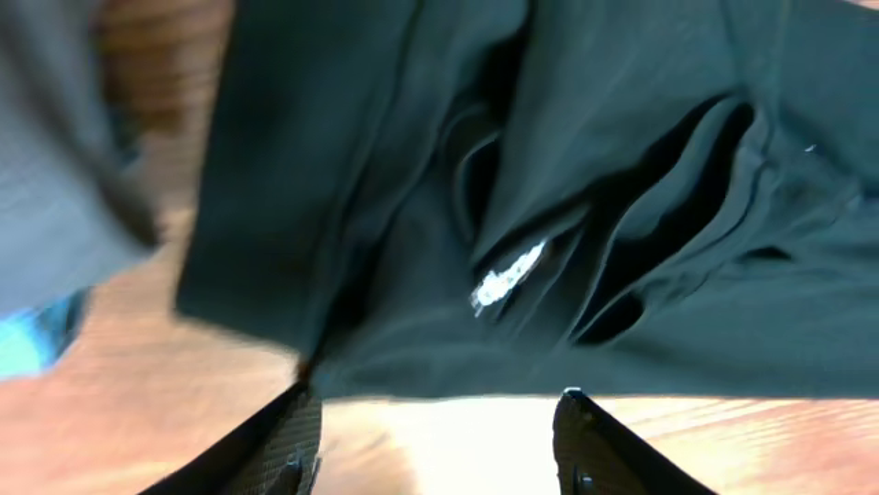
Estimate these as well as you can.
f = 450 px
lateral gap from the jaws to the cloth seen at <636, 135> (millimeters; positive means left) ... -86
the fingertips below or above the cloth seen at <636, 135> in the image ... below
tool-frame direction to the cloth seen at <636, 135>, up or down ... up
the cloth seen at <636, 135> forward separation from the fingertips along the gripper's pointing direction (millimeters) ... 125
